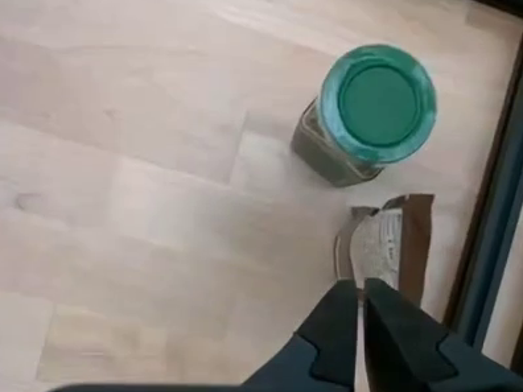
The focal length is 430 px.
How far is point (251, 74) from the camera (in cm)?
25.6
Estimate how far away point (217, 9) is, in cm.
25.2
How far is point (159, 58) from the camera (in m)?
0.250
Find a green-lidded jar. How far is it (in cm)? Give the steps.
Position in the image: (365, 124)
Edges: (327, 77), (406, 156)
Apparent span = √((406 - 327)² + (156 - 77)²) = 112 px
Actual span ≈ 4.2 cm
Depth = focal length · actual span / apparent span = 430 · 4.2 / 112 = 16.1 cm
